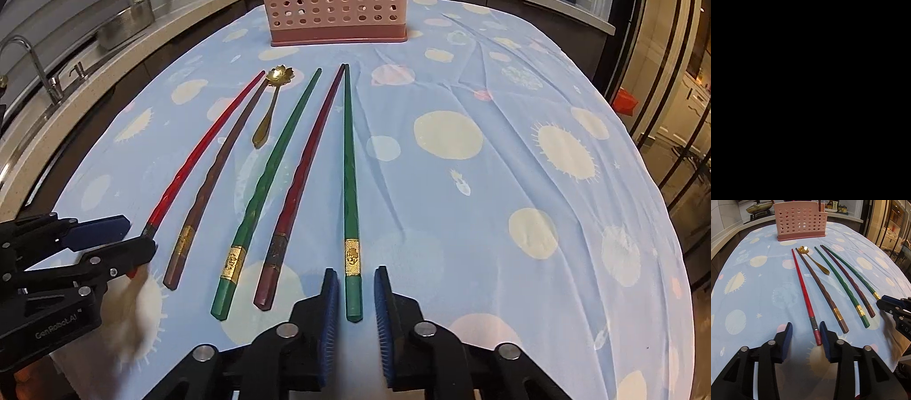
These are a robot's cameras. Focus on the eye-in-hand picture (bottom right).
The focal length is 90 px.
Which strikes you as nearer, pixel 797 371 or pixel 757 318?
pixel 797 371

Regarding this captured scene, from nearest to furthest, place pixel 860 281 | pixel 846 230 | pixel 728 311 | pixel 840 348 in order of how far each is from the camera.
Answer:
pixel 840 348
pixel 728 311
pixel 860 281
pixel 846 230

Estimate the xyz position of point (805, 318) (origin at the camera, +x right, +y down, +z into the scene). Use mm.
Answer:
(-8, 27, 132)

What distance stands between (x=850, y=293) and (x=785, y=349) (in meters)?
0.14

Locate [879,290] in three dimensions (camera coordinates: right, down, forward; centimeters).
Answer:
(15.2, -2.0, 17.1)

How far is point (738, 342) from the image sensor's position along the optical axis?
0.334 feet

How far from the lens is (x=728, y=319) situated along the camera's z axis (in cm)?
11.8

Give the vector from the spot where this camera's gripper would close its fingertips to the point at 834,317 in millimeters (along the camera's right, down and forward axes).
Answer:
(42, -8, 4)

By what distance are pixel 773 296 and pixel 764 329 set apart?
57mm

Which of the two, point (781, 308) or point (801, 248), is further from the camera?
point (801, 248)

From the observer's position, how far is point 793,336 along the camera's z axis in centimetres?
11.7

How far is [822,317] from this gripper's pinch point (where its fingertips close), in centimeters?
2.6

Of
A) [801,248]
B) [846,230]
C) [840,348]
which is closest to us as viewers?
[840,348]

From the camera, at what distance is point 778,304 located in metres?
0.14

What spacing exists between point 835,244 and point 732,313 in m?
0.34

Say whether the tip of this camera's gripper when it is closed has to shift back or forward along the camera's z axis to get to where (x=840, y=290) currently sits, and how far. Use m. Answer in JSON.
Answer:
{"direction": "forward", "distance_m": 0.033}

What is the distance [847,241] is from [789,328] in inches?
14.38

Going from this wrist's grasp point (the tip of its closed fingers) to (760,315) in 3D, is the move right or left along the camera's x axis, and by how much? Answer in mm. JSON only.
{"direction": "left", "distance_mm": 69}

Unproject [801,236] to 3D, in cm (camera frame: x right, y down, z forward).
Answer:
(-3.2, -22.6, 28.2)

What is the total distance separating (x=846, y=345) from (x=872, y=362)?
3.0cm

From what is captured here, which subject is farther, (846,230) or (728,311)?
(846,230)

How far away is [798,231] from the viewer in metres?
0.27

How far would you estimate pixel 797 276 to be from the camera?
0.18m

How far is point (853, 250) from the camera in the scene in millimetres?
260

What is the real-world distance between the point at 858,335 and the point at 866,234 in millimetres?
1265

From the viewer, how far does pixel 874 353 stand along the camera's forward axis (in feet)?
0.20

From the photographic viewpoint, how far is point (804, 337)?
4.64 inches
